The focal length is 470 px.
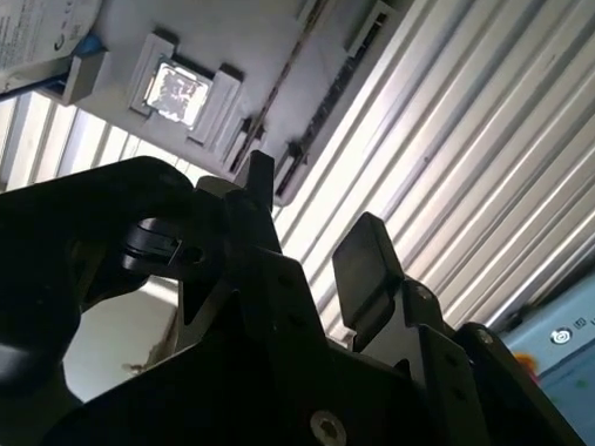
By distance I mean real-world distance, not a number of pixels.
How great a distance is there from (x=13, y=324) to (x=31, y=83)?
23.8cm

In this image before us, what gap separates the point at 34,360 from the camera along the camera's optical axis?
2.45 inches

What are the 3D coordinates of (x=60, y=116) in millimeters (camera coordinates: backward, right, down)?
(-331, -171, -77)

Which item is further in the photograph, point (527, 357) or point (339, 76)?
point (527, 357)

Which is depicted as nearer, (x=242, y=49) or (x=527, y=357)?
(x=242, y=49)

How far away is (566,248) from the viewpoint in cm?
37.9

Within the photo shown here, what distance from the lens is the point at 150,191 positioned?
101 millimetres

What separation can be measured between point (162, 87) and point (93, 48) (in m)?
0.048

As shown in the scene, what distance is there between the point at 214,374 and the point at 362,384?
2.6cm

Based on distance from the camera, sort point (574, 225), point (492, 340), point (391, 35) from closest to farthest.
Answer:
point (492, 340), point (391, 35), point (574, 225)

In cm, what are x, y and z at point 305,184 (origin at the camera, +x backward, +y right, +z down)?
(-35.5, 0.6, -2.9)

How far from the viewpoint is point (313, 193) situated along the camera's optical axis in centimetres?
35.8

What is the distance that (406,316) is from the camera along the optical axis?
0.108 meters

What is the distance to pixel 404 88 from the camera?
32.0 cm

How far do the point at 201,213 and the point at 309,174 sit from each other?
0.797 feet

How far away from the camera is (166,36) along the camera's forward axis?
297mm

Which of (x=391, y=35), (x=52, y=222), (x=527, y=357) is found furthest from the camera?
(x=527, y=357)

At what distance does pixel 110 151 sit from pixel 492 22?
11.03 inches

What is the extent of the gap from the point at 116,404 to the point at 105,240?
36mm

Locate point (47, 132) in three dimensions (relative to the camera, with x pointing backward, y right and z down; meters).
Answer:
(-0.337, -0.183, -0.067)

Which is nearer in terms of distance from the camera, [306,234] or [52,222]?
[52,222]

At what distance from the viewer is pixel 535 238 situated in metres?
0.377

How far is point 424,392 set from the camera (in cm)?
8.1
